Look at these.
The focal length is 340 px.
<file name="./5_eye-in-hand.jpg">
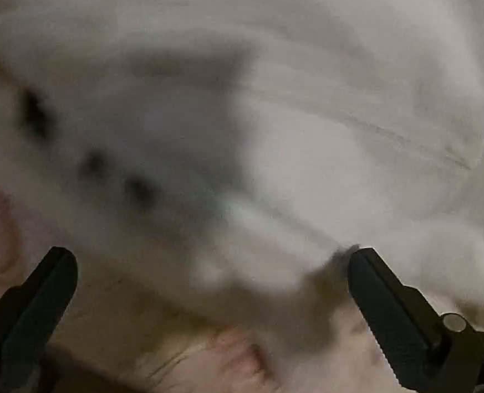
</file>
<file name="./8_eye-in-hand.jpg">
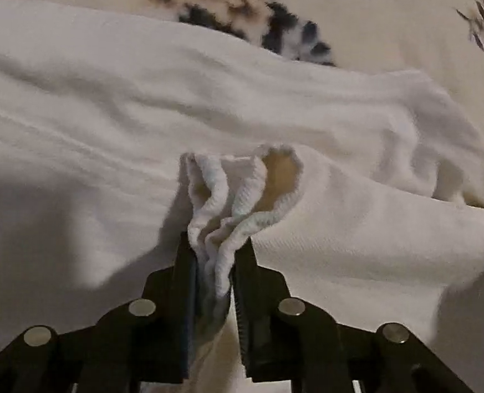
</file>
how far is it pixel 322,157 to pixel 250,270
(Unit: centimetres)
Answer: around 6.2 cm
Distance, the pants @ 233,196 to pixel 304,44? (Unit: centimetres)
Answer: around 7.9 cm
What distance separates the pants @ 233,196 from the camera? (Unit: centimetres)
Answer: around 13.0 cm
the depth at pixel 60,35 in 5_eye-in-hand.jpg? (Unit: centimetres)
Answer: around 9.3 cm
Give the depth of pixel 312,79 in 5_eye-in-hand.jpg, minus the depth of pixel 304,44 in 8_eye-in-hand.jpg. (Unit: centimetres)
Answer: -4.7 cm
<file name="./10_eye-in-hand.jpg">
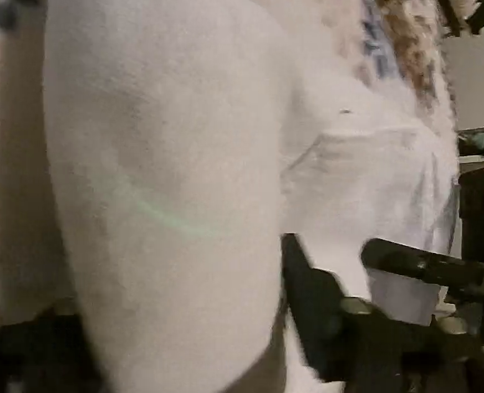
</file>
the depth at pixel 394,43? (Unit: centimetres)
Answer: around 28.0 cm
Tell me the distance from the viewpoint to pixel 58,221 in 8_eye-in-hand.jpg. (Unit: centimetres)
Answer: around 11.8 cm
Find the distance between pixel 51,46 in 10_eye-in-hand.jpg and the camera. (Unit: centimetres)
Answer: around 7.6 cm
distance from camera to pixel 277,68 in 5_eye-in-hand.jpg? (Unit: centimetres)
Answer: around 9.8 cm
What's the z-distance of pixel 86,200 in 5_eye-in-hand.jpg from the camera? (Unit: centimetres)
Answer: around 11.2 cm
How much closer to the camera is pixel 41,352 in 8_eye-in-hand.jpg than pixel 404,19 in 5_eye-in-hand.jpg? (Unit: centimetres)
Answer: 3.0 cm
